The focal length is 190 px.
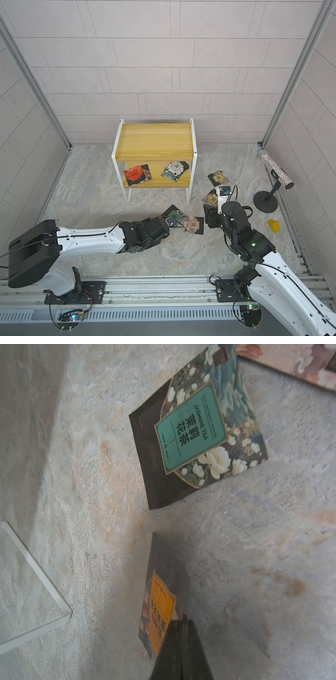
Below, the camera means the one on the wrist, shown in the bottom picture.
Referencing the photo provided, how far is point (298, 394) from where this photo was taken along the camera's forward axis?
0.096m

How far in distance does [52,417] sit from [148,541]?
0.613 ft

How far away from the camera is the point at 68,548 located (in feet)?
0.723

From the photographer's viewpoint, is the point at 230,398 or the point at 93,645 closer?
the point at 230,398

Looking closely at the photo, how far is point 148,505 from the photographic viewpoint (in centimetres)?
15.5

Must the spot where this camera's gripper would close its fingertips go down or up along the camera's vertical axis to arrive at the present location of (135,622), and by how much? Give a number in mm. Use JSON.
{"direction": "down", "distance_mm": 36}

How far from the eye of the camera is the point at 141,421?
0.157m

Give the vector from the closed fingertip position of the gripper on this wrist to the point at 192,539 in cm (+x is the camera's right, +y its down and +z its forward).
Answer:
(0.9, -3.6, 4.0)

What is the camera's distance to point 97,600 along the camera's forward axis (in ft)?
0.635

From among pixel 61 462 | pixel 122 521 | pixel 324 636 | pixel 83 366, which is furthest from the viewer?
pixel 61 462

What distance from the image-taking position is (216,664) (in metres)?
0.123

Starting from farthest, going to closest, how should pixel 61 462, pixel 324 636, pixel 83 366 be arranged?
pixel 61 462, pixel 83 366, pixel 324 636

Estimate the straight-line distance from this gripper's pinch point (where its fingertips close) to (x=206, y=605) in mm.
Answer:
40

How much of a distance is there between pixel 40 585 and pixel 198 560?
23.4 centimetres

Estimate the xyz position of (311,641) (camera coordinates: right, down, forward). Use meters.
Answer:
(0.078, 0.066, 0.093)

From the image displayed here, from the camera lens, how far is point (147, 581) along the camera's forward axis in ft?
0.512

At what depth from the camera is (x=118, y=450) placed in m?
0.173

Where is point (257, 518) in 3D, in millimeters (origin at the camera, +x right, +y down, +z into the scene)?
(54, 4, 108)

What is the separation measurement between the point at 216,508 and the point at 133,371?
12.7cm

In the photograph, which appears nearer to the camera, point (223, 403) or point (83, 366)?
point (223, 403)

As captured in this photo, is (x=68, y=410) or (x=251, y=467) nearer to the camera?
(x=251, y=467)

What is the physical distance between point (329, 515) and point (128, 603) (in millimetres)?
161

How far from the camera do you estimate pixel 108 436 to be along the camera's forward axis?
18.0cm

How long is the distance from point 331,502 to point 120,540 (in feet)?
0.504

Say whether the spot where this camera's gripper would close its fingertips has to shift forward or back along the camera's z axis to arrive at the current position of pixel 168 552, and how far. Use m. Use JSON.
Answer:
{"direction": "forward", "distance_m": 0.044}

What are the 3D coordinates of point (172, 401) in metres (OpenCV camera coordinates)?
(0.004, -0.074, 0.138)

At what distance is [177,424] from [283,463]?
75mm
